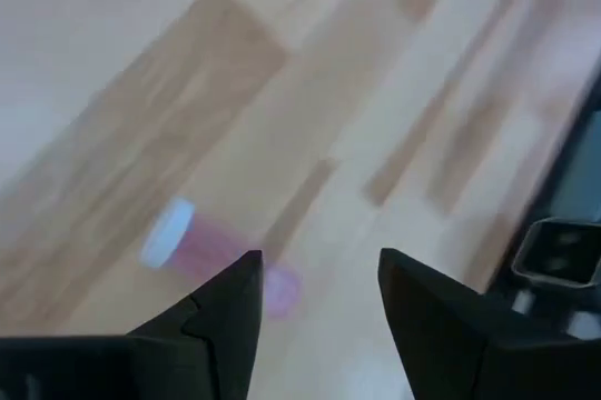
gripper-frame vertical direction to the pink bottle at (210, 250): down
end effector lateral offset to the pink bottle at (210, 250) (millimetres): left: 45
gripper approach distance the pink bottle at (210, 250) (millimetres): 50
